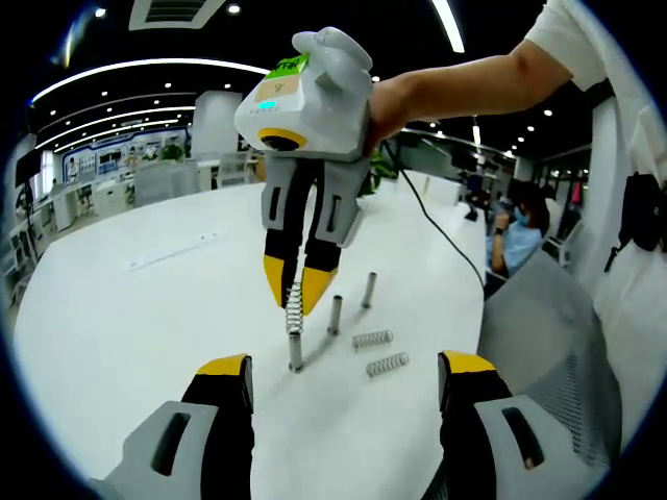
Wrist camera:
depth order the person at (516, 234) vs pixel (360, 66) - farther:
the person at (516, 234)
more distant: pixel (271, 272) or pixel (479, 368):
pixel (271, 272)
pixel (215, 142) depth (from camera):
4.376 metres
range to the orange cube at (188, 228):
not visible
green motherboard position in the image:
no green motherboard in view
